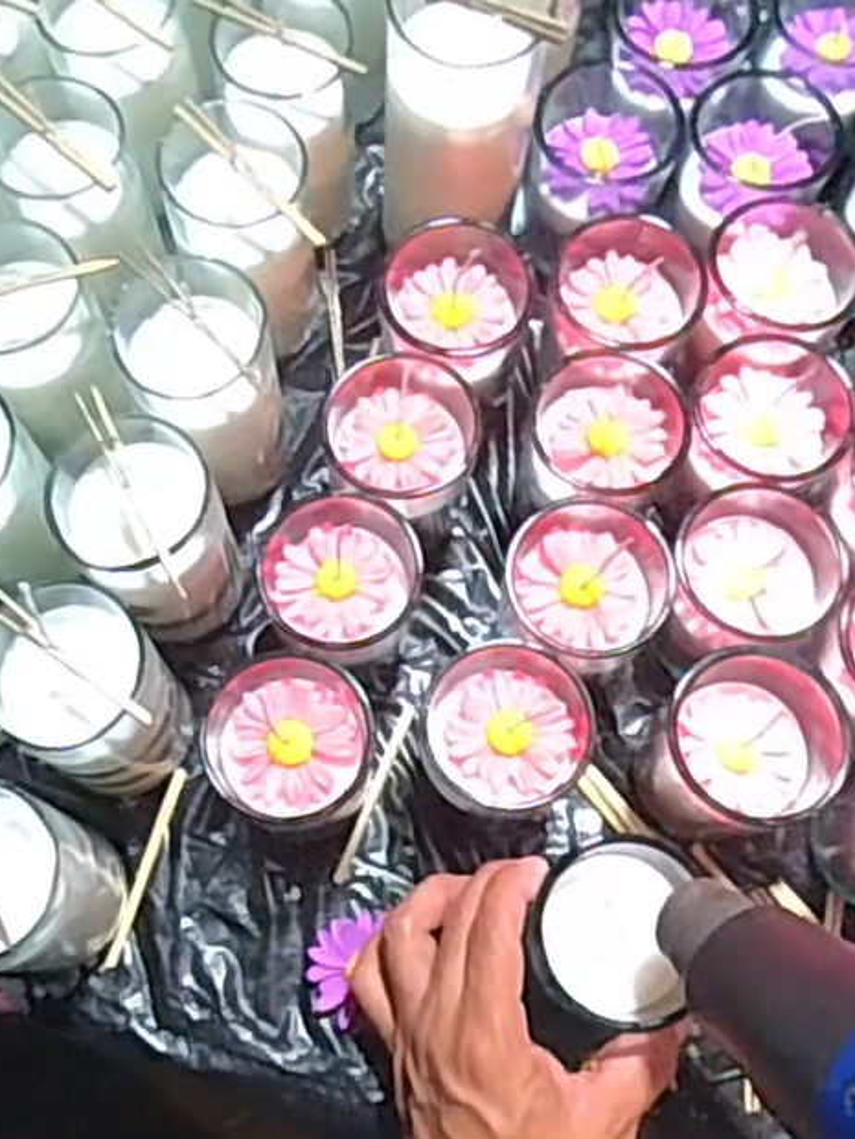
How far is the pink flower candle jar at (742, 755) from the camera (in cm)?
50.4
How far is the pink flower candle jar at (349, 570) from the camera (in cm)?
54.0
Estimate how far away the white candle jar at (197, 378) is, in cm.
52.8
